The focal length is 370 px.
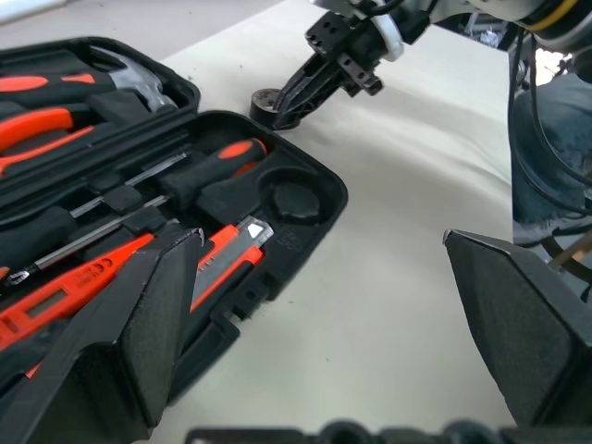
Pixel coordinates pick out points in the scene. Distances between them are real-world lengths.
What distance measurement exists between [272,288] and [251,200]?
0.058 m

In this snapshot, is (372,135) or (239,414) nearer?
(239,414)

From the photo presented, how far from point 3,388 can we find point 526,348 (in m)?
0.168

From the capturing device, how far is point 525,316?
0.228ft

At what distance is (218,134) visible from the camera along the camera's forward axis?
0.263 m

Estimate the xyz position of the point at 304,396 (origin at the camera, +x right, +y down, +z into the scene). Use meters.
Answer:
(0.004, 0.083, 0.174)

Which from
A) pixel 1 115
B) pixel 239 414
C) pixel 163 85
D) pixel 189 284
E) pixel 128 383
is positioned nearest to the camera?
pixel 128 383

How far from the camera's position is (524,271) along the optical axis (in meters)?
0.072

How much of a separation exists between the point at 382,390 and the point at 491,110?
0.375m

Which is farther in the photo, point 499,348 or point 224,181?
point 224,181

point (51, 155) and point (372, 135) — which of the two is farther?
point (372, 135)

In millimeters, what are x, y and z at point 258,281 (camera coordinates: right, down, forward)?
(-20, 31, 193)

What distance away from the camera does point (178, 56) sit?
1.099 ft

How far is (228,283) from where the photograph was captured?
186mm

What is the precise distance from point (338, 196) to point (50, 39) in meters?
0.281

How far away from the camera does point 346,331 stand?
20.0 centimetres

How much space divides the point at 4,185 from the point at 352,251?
19.8 centimetres

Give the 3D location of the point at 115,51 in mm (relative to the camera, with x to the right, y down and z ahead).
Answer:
(-147, -140, 293)

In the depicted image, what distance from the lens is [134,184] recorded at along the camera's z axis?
0.213 meters

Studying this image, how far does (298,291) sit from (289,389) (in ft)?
0.181

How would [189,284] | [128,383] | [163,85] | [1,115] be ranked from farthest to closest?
[163,85] > [1,115] > [189,284] > [128,383]

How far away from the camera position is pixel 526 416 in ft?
0.227

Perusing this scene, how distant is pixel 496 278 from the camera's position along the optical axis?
0.261 ft
